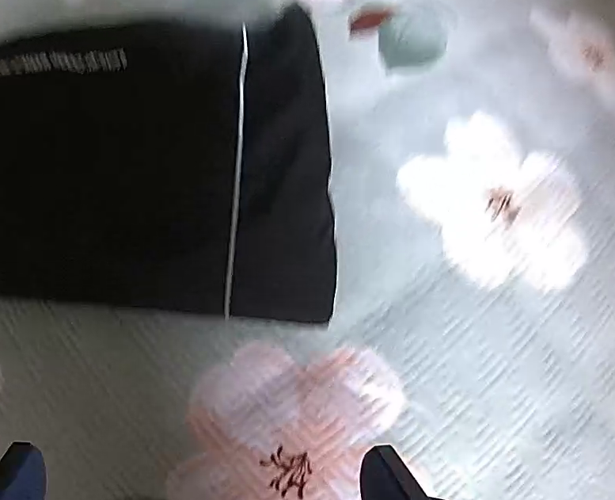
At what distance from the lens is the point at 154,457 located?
1.155 ft

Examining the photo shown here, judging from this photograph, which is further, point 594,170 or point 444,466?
point 594,170

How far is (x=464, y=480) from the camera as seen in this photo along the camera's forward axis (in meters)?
0.357

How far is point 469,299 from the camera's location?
0.422m

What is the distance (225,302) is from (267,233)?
0.067m

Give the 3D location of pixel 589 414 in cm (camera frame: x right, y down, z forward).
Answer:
(27.4, 13.8, 38.4)

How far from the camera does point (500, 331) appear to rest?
0.412 metres

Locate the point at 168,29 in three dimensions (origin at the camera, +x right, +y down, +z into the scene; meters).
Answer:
(-0.131, -0.232, 0.452)

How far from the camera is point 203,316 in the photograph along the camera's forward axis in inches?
15.85

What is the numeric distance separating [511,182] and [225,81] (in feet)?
0.991

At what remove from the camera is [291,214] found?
418 millimetres

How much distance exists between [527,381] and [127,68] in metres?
0.468

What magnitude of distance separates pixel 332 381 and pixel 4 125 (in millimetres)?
386

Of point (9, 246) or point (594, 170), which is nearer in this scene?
point (9, 246)

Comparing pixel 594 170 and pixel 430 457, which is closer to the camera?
pixel 430 457

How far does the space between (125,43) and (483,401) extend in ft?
1.555

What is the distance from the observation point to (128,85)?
418mm

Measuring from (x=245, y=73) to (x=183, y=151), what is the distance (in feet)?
0.331

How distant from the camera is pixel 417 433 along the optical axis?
0.372 meters

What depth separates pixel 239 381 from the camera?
0.383m

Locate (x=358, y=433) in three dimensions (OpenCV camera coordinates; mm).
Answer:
(45, 145, 371)
